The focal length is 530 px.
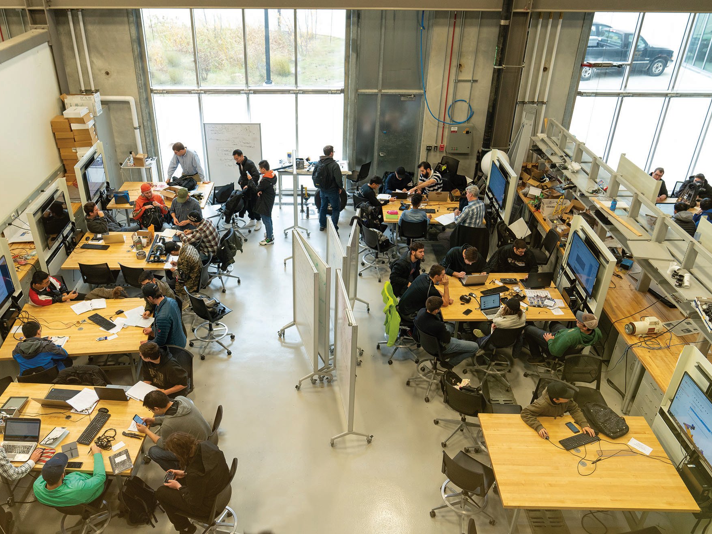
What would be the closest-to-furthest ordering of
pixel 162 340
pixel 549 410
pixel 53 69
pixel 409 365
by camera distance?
1. pixel 549 410
2. pixel 162 340
3. pixel 409 365
4. pixel 53 69

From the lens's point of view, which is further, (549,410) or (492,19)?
(492,19)

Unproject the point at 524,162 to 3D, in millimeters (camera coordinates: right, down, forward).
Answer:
(3180, -1995, 10301)

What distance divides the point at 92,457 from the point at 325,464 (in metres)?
2.16

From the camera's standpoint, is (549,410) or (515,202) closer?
(549,410)

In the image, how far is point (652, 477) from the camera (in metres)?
4.34

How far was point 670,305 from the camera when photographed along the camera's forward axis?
6371 mm

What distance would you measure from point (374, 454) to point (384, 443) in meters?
0.18

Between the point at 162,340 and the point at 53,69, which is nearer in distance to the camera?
the point at 162,340

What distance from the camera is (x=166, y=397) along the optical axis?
445 centimetres

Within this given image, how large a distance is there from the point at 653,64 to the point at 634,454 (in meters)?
8.21

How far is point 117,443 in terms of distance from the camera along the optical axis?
445cm

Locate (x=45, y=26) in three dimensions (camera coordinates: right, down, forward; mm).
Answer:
(-5235, -4061, 8639)

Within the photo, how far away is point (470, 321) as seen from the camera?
6.48m

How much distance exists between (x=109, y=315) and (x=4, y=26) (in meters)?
6.19

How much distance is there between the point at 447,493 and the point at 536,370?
2219 millimetres

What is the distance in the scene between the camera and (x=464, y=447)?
18.2ft

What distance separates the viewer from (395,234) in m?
9.24

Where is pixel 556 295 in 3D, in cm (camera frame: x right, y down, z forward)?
(245, 35, 669)

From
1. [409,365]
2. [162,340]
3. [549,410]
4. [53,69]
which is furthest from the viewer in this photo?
[53,69]

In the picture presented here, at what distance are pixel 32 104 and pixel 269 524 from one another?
736cm

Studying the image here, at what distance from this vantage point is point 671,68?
33.1ft

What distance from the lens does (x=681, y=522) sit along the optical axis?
455 centimetres
